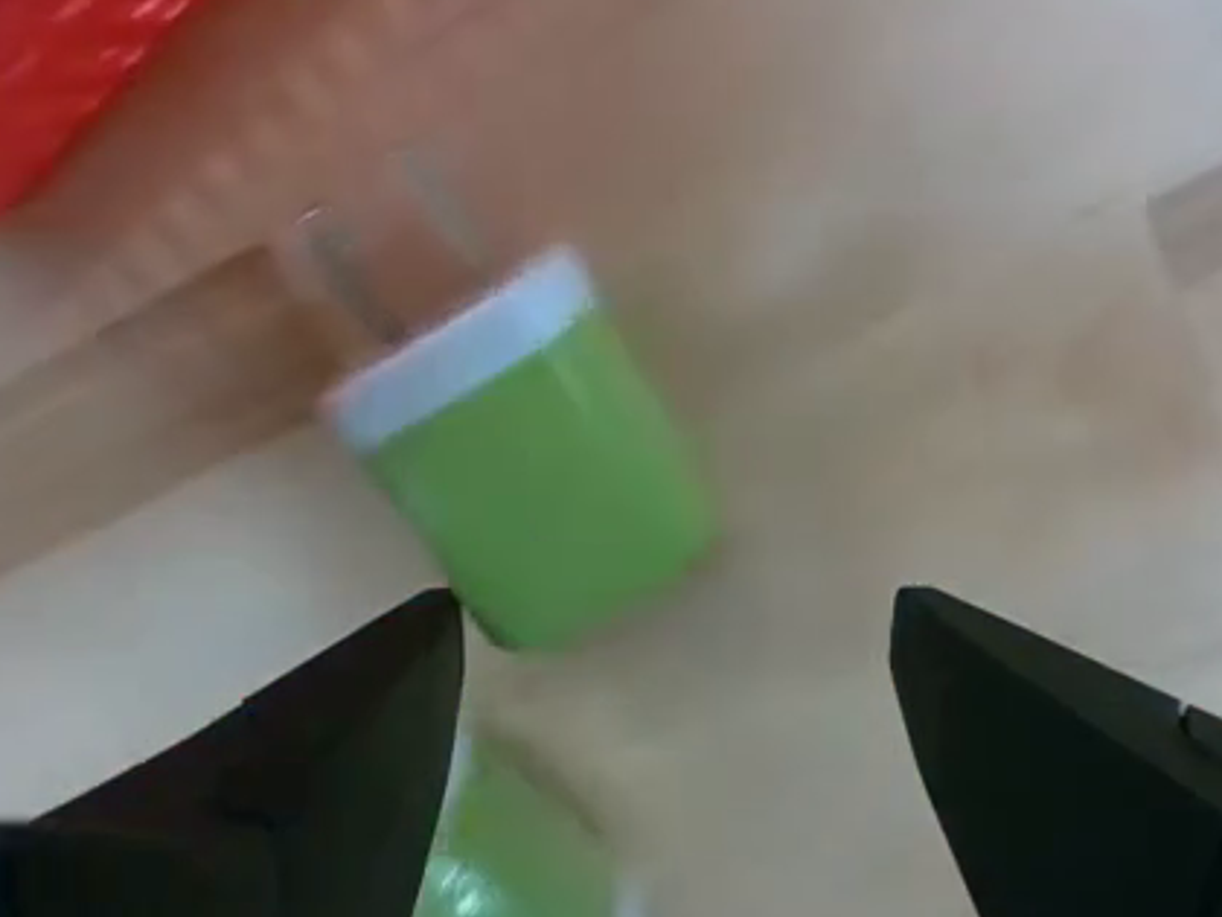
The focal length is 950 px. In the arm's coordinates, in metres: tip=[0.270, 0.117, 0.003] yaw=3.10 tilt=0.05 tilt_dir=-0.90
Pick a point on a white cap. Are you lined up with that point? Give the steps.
White cap: pixel (466, 350)
Where the gripper would land: (675, 555)
Error right in the picture ≈ -0.022 m
Error up in the picture ≈ 0.033 m
Picture right, in the arm's axes = (cos(yaw), sin(yaw)) = (cos(3.10), sin(3.10)) = (-0.999, 0.042)
Picture up, in the arm's axes = (-sin(yaw), cos(yaw)) = (-0.042, -0.999)
Move = error right × picture right + error up × picture up = -0.022 × (-0.999, 0.042) + 0.033 × (-0.042, -0.999) = (0.021, -0.034) m
Target = tip + move = (0.270, 0.117) + (0.021, -0.034) = (0.291, 0.083) m
Distance to move = √(0.021² + (-0.034)²) = 0.040 m
Lined up (within 0.02 m)? 0.040 ≥ 0.02, so no
